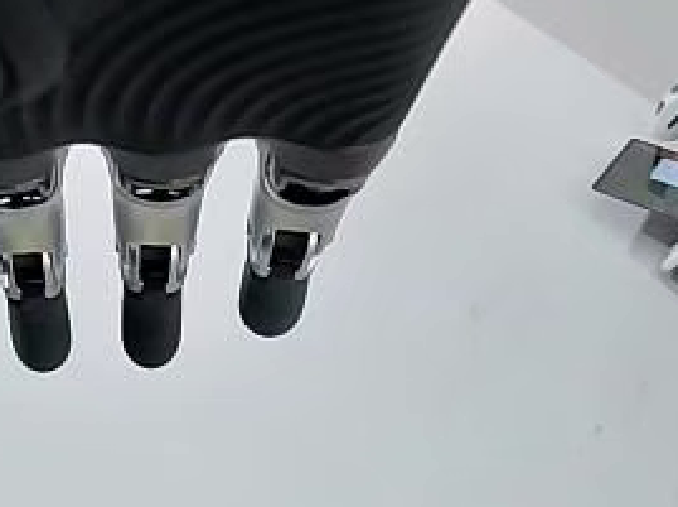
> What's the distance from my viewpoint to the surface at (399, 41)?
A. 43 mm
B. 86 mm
B.
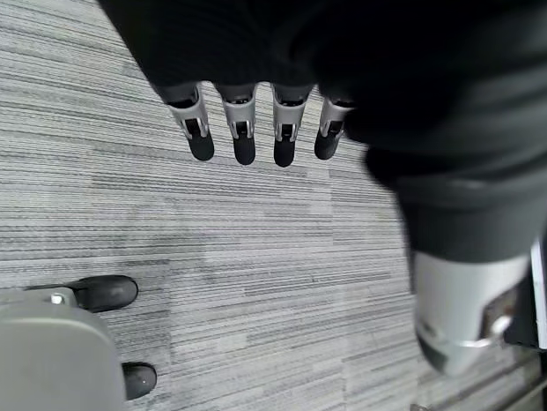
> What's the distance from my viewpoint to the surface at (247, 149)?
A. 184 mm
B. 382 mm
A.
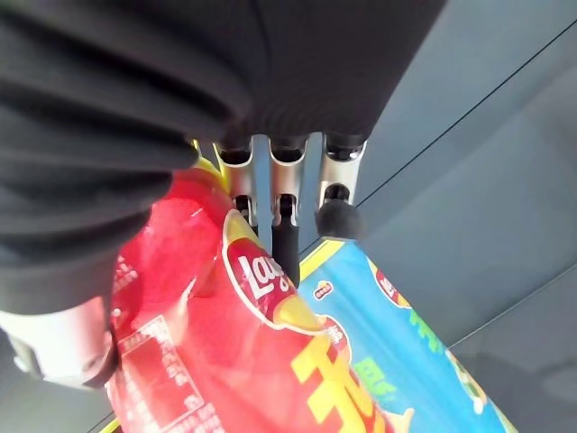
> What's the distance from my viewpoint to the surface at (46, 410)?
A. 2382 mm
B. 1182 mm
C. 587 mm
C.
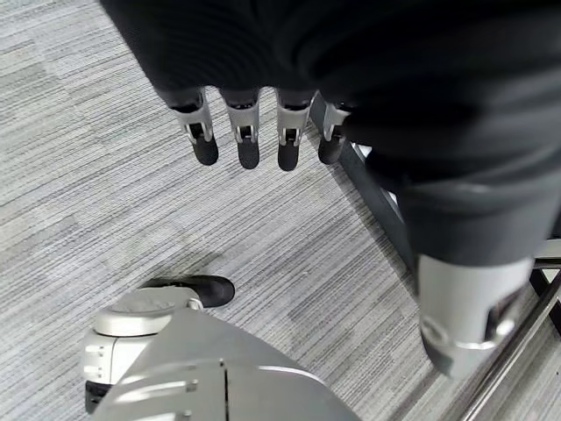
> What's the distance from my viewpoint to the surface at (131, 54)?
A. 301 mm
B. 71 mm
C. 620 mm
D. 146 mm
C.
